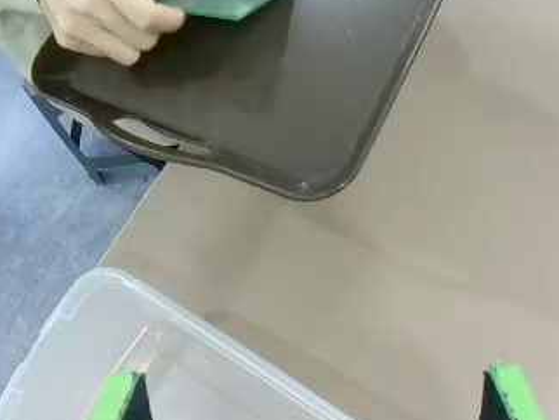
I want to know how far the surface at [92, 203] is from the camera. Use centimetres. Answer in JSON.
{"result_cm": 171.5}
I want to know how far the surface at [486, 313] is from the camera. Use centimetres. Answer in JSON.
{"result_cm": 50.9}
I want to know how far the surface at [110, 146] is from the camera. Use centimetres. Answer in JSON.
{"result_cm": 172.7}
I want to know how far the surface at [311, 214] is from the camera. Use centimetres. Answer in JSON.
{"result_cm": 58.6}
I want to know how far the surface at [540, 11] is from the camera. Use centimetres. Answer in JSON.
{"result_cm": 60.2}
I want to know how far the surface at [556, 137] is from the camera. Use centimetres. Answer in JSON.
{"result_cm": 54.8}
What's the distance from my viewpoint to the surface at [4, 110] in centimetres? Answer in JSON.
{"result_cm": 195.0}
